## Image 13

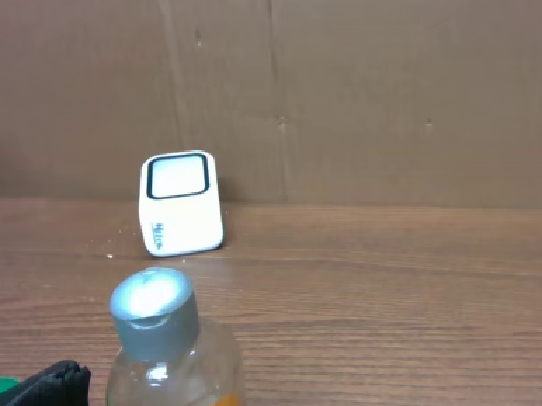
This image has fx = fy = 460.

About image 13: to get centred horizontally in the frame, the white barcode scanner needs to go right.
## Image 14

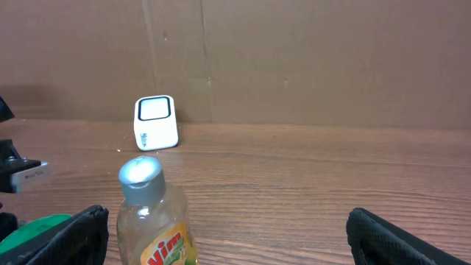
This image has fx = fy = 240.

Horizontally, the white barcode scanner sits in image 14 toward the left.
